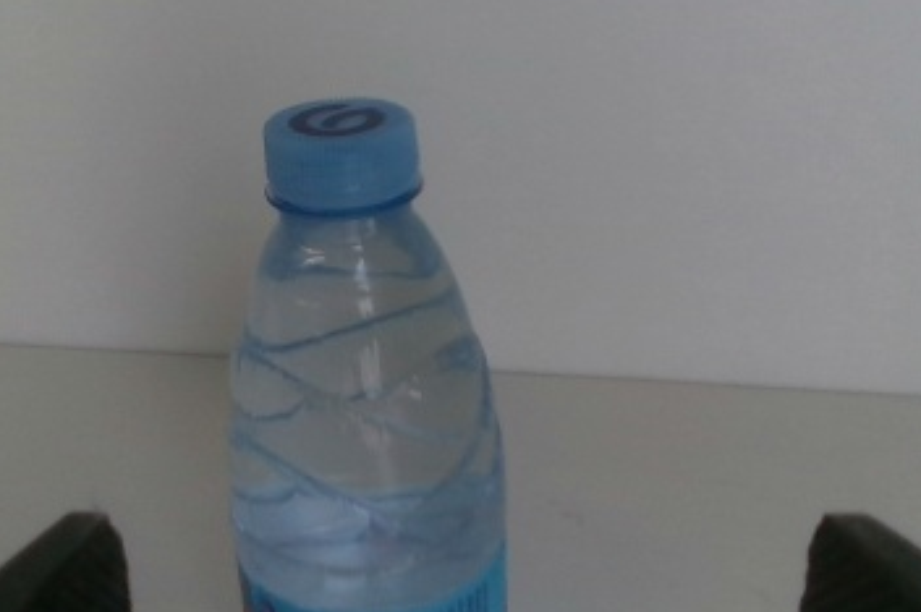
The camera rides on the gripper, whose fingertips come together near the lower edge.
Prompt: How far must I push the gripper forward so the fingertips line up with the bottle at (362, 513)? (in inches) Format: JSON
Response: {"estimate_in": 4.6}

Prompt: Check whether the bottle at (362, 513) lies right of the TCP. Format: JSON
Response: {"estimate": false}

